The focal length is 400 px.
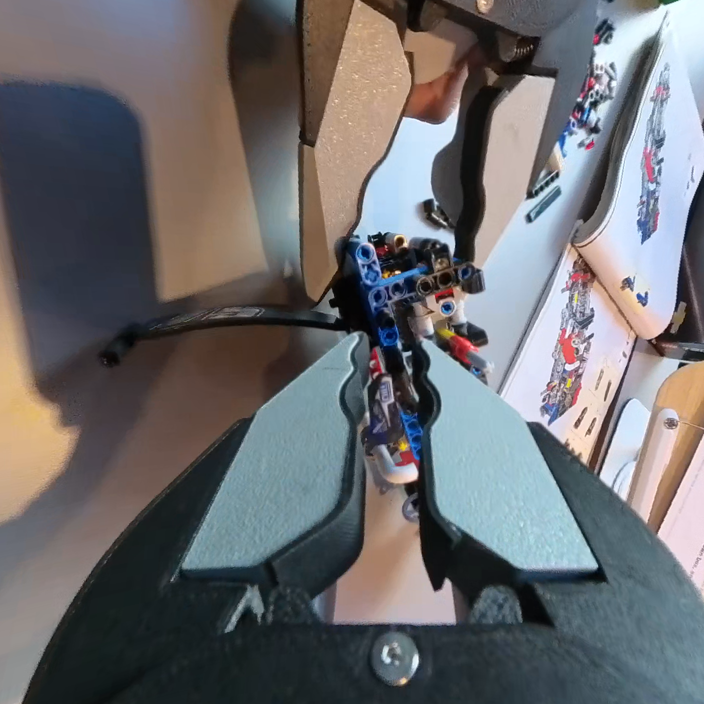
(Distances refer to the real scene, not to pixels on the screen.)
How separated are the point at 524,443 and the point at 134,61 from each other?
0.214 meters

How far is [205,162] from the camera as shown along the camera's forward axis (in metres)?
0.204

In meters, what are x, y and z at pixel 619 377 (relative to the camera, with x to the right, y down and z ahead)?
(0.321, 0.032, 0.445)

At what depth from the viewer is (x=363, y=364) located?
0.421 ft

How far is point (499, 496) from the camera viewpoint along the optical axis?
7.2 centimetres

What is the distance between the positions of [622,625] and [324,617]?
267 mm

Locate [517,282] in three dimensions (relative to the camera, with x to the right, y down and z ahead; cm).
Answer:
(14.3, -5.7, 33.3)

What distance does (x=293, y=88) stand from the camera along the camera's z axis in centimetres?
22.1

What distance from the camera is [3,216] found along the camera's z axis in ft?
0.562

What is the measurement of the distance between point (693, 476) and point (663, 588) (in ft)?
1.424

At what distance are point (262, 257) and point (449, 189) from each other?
10.1 centimetres

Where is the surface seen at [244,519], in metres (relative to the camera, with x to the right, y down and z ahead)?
(-0.018, 0.030, 0.072)

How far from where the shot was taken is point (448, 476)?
7.7 centimetres

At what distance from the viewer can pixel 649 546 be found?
60 mm

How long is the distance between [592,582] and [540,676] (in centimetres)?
2.0

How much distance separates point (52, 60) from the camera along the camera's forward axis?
17.5 centimetres

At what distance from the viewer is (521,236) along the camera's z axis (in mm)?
328

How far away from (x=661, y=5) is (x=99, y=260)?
0.554 m
